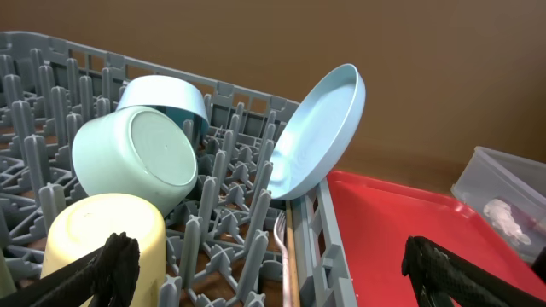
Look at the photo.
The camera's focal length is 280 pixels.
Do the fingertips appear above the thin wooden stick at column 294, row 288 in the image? Yes
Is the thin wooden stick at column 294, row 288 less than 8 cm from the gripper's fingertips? No
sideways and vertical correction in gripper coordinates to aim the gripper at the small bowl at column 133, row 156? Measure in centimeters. left by 11.3, then down by 2.7
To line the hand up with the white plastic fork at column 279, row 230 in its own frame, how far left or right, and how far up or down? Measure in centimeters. right by 0.7, then down by 14.4
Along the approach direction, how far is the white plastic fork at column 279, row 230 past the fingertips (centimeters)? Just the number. 17.4
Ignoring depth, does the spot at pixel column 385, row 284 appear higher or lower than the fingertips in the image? Lower
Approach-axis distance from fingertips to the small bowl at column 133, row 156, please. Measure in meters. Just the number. 0.128
